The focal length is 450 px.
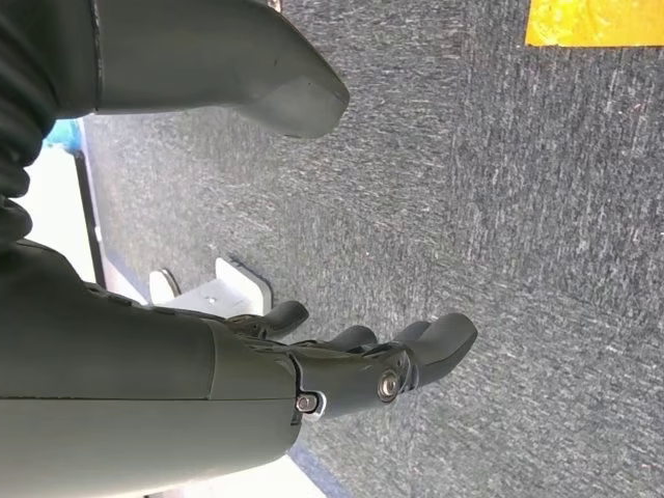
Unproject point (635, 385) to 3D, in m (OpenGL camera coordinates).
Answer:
(0.416, -0.187, -0.590)

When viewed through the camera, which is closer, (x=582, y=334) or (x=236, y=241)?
(x=582, y=334)

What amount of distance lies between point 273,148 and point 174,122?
760mm

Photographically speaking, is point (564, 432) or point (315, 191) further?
point (315, 191)

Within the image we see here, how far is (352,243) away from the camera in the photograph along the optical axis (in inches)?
40.75

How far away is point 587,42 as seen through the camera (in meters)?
0.555

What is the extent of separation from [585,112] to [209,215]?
1374 mm

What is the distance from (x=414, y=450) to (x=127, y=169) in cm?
222.8

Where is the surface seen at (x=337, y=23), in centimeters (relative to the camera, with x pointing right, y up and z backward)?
(1.2, 46.3, -91.9)

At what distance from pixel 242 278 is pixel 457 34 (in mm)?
1019

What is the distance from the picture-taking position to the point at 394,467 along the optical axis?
108.2cm

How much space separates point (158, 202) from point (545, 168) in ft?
6.365

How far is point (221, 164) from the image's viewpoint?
5.001 feet

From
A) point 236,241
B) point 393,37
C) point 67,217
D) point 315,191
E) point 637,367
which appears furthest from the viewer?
point 67,217

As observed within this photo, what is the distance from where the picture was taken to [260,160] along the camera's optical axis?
1.301 meters

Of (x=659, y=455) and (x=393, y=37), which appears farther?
(x=393, y=37)

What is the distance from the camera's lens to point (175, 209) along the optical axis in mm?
2001

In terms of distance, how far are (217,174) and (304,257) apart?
1.813ft

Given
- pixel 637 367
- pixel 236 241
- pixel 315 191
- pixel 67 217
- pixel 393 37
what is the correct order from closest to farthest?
pixel 637 367 → pixel 393 37 → pixel 315 191 → pixel 236 241 → pixel 67 217

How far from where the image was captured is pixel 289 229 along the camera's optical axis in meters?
1.245

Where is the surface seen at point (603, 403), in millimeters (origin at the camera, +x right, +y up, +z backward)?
(397, -226, -633)

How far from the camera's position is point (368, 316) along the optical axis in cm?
104.2

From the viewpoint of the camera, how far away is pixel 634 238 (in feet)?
1.824
